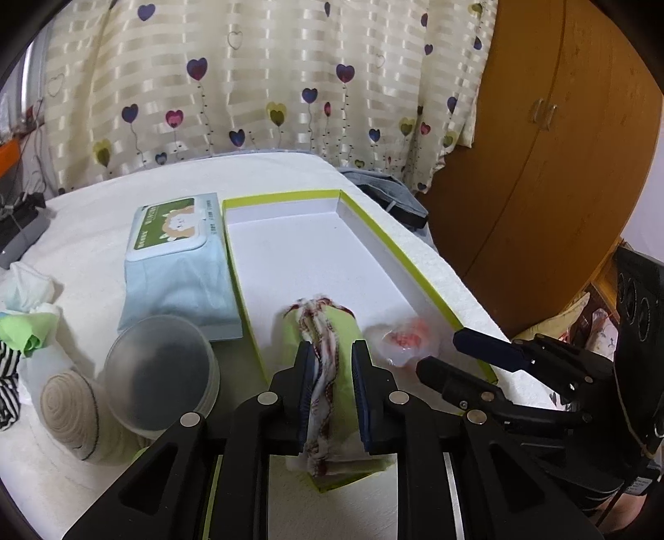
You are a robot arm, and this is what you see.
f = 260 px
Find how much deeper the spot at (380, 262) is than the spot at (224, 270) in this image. 11.0 centimetres
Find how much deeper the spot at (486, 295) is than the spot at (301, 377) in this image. 79.4 centimetres
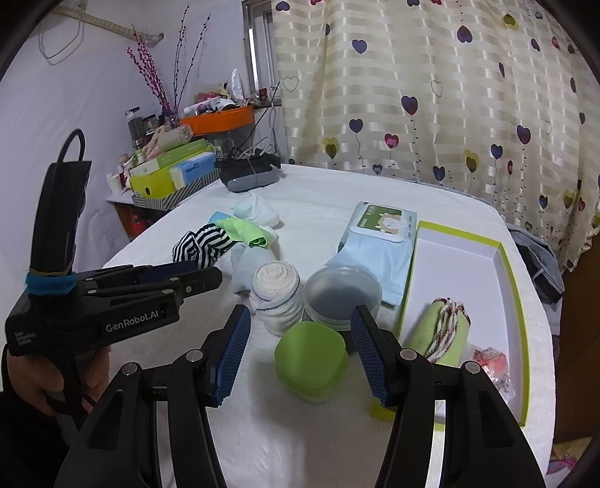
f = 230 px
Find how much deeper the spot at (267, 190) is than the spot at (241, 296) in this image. 24.9 centimetres
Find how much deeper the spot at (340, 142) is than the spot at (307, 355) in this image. 51.3 centimetres
